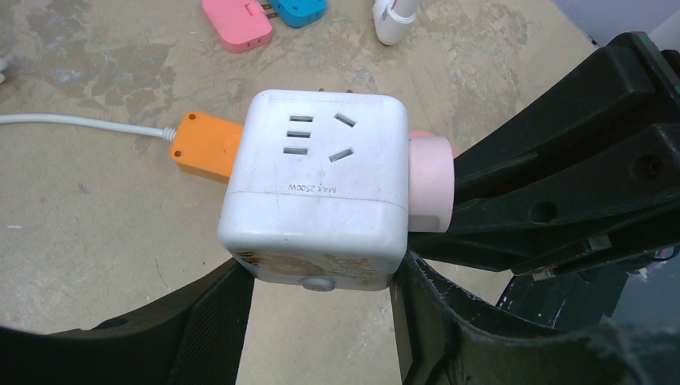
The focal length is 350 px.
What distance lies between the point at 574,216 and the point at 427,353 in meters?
0.070

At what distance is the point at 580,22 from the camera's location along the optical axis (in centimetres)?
55.1

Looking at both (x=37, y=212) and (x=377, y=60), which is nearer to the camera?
(x=37, y=212)

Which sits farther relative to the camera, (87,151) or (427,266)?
(87,151)

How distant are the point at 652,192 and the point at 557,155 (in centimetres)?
3.5

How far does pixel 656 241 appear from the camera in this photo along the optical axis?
0.420ft

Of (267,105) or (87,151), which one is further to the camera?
(87,151)

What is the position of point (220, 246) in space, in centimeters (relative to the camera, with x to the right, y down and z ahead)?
(-11.2, 4.6, 31.0)

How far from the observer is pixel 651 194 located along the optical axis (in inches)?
3.99

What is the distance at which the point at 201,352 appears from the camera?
0.288 feet

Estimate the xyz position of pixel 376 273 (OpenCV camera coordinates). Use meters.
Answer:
(0.010, 0.025, 0.112)

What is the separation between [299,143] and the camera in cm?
10.9

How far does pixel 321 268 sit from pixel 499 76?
0.445m

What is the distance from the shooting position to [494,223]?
0.135 m

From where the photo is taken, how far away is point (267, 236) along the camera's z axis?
95mm

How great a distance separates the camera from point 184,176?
31.6cm

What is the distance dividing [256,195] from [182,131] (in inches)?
9.15
